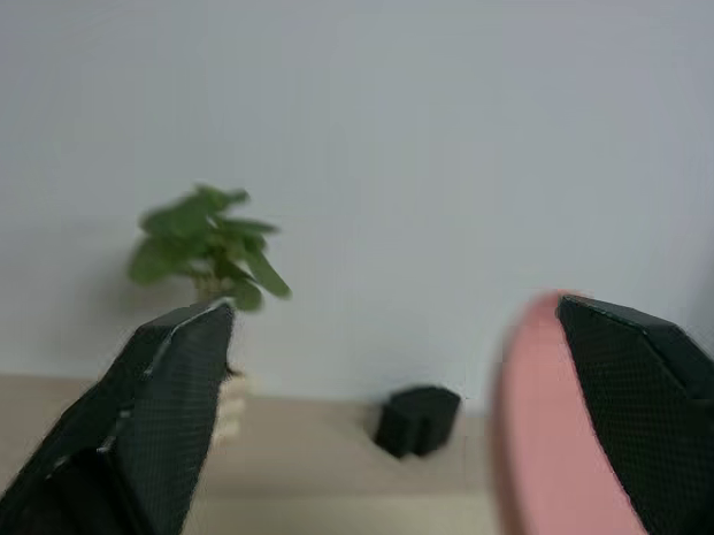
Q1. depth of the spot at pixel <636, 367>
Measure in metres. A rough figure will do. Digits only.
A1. 0.07

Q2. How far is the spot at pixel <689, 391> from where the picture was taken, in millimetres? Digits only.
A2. 62

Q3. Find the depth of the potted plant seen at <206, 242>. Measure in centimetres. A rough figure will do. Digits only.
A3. 46

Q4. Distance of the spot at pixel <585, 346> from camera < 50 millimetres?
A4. no

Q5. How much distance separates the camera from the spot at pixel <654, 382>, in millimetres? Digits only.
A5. 69

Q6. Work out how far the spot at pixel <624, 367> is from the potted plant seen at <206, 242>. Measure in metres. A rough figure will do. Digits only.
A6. 0.43

